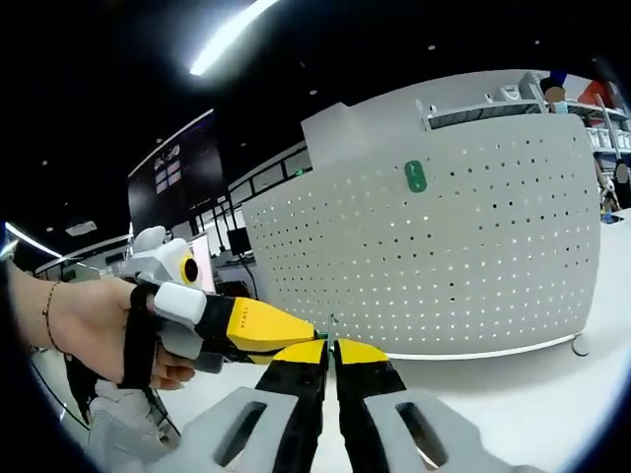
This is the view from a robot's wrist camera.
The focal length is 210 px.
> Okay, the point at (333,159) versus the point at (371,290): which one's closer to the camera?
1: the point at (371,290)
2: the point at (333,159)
1: the point at (371,290)
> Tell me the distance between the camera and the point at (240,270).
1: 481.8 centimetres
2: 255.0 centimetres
2: 255.0 centimetres
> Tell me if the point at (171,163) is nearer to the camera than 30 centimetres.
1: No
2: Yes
1: No
